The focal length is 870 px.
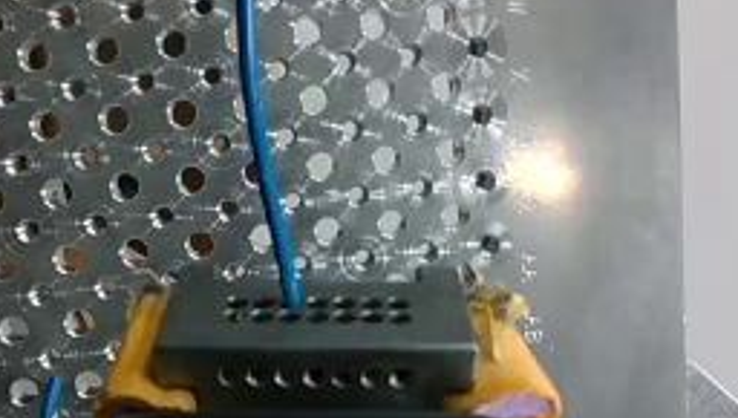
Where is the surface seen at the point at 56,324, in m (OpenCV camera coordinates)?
(-0.102, 0.038, 0.277)

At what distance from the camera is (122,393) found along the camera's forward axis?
111 millimetres

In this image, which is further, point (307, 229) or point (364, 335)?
point (307, 229)

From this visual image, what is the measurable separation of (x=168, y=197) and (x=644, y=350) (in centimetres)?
16.8

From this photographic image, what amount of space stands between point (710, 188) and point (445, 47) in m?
0.105

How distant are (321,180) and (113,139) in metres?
0.067

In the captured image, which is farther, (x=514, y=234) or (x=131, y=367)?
(x=514, y=234)

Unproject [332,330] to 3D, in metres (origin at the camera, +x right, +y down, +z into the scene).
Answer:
(-0.005, 0.016, 0.117)

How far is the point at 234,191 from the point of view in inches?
10.93

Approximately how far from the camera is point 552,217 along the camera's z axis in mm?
291

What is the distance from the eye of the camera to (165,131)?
0.273 meters

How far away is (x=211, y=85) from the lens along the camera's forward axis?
0.273 meters

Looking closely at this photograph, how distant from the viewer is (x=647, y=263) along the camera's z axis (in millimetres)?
296

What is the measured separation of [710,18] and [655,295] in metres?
0.092

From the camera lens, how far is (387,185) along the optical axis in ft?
0.929

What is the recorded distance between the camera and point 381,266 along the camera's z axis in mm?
287

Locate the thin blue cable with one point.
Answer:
(255, 90)

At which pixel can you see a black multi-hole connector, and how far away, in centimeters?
[304,335], 11.5 centimeters
